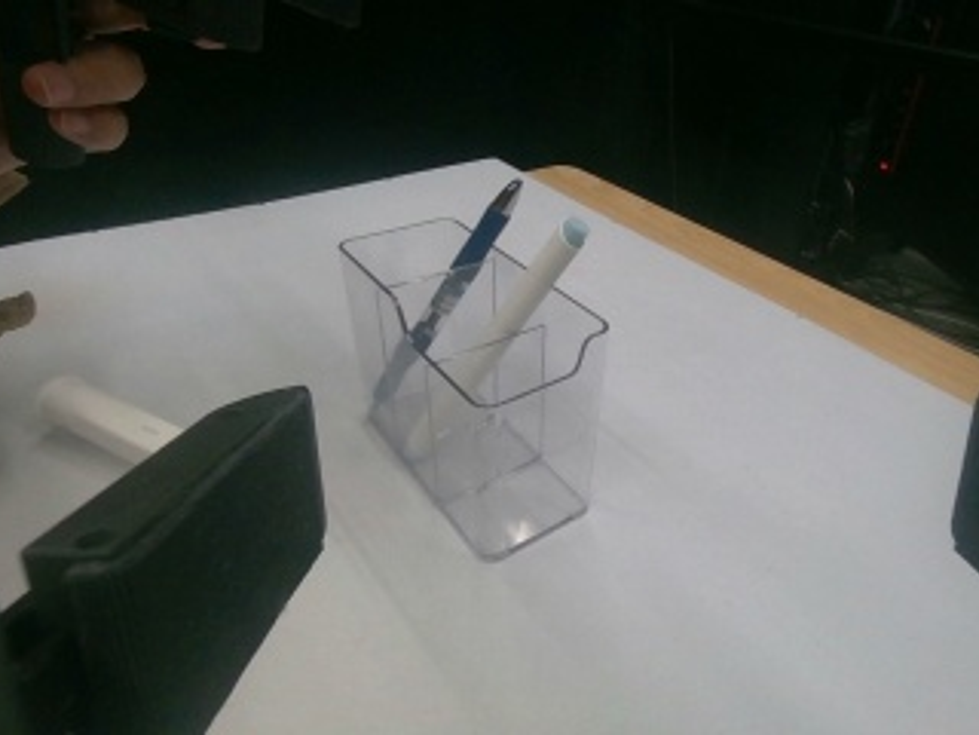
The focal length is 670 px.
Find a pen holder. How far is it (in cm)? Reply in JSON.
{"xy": [494, 439], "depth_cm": 24.5}
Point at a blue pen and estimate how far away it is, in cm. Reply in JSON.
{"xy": [469, 258], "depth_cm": 31.0}
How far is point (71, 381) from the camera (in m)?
0.333
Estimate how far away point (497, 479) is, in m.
0.260
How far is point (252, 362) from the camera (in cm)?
39.9
